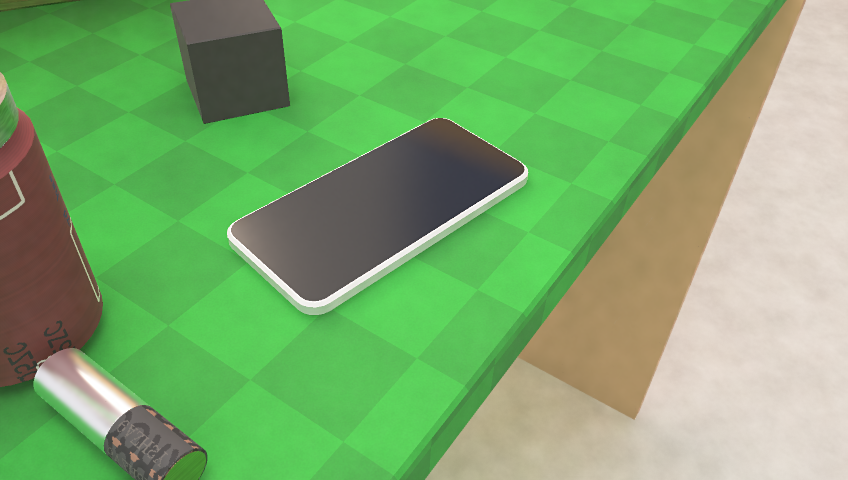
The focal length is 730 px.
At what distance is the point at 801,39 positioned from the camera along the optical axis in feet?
6.527

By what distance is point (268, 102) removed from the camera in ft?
1.382

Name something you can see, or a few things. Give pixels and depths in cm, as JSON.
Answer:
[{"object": "battery", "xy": [117, 419], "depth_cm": 24.9}, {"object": "phone", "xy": [374, 213], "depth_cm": 35.0}]

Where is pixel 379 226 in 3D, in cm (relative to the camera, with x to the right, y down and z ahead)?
(-2.1, -0.6, 34.3)

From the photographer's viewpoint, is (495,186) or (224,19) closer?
(495,186)

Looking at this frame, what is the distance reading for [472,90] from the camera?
1.471 feet

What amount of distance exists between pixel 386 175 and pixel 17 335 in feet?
0.592

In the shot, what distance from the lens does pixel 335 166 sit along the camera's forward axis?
15.31 inches

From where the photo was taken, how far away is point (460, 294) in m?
0.324

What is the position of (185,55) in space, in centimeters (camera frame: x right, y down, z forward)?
(-13.3, -10.3, 40.5)

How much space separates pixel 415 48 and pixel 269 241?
209 millimetres

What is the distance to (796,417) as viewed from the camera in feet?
3.609

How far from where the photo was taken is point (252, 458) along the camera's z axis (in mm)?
263

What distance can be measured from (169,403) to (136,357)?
2.8 cm

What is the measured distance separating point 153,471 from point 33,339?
7.4 centimetres

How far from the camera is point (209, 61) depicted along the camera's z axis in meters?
0.390

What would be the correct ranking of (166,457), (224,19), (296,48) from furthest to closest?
(296,48) > (224,19) > (166,457)
